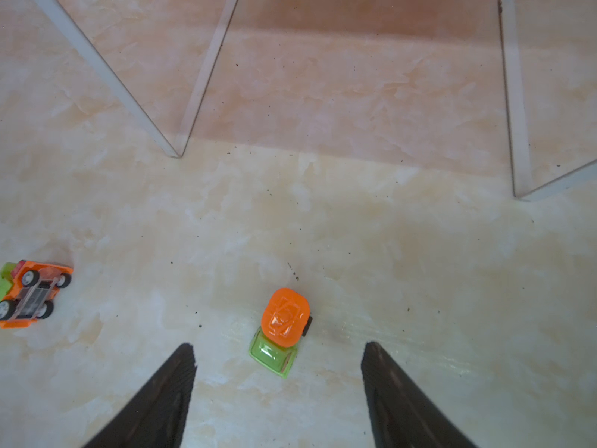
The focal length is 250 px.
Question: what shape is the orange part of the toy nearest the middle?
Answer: rounded, like a blob

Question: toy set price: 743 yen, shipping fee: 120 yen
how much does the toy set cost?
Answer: the toy set costs 743 yen.

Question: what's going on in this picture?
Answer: two small orange and green toys are lying on a beige marbled surface, with dark gripper fingers at the bottom and pale-edged frames at the top.

Question: the depth at the orange-and-green mixer truck near (282, 329) in cm?
Answer: 15.0

Question: how about pixel (211, 257), is it farther than 36 cm from the camera
True or false?
Answer: false

